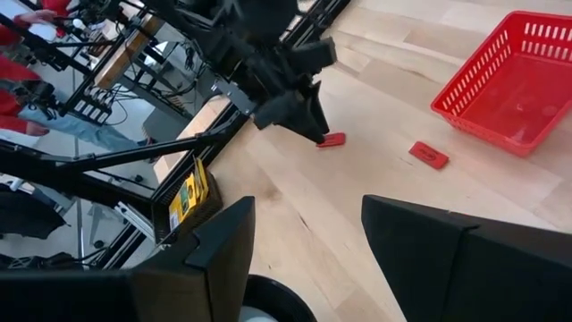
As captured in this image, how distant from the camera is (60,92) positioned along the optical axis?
162.9cm

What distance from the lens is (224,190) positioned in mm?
585

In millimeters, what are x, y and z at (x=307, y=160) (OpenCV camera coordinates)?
(39, 1, 497)

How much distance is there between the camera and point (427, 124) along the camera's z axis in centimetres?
40.2

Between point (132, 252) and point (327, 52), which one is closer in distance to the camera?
point (327, 52)

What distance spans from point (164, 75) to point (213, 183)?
272.5cm

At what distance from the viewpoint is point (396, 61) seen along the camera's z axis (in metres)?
0.481

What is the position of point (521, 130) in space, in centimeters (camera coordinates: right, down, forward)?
(27.4, -3.4, 33.2)

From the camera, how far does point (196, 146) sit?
0.614 metres

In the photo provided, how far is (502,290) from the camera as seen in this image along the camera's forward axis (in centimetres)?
4.8

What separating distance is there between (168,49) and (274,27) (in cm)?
307.4

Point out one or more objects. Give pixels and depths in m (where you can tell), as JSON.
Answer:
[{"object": "basket", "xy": [509, 85], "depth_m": 0.360}, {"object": "boxes", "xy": [187, 197], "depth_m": 0.554}, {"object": "block", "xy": [332, 139]}]

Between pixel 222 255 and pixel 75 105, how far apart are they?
6.546ft

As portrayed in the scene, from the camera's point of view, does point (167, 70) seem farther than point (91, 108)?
Yes

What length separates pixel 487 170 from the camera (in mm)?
335

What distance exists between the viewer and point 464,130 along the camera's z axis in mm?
358

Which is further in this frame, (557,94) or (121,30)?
(121,30)

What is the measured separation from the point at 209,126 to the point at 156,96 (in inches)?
57.59
